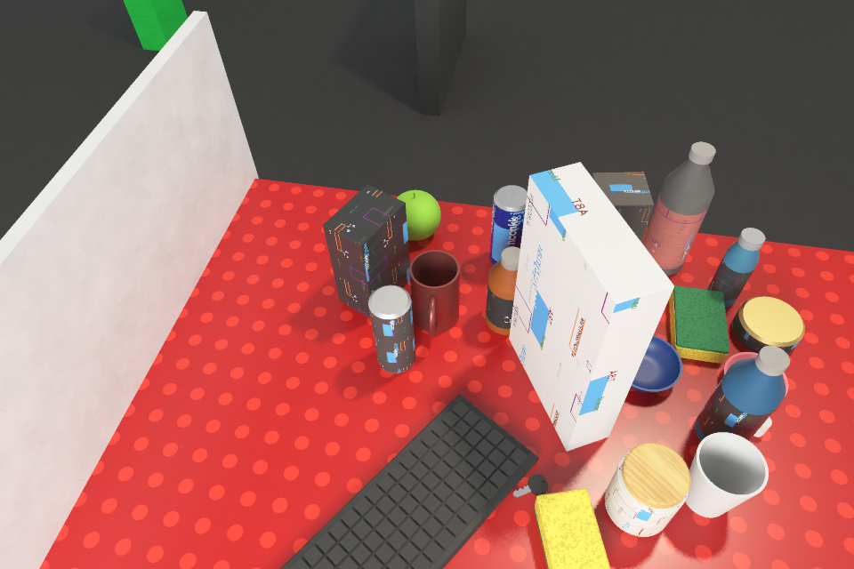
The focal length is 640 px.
How much is the distance from the jar located at <647, 489> to the can located at <392, 328> (inches)? Tell me briefly. -> roughly 13.3 inches
How much is the distance from the sponge located at <698, 324> to the surface at <642, 390> (inches)? Tell me briefly. -> roughly 5.4 inches
How much is the distance from the surface at <376, 255> to the box located at <368, 246> (inches)? Tell me briefly. -> roughly 1.2 inches
How much is the distance from the surface at <429, 268> to the surface at <107, 536> (inches)? Tell me briefly. -> roughly 20.4 inches
How much is the distance from the surface at <541, 75> to the surface at <401, 213> (inches)? Tell me briefly. -> roughly 72.4 inches
Which of these two is further from the camera: the jar located at <647, 489>, the can located at <392, 328>? Tell me briefly. -> I'd go with the can.
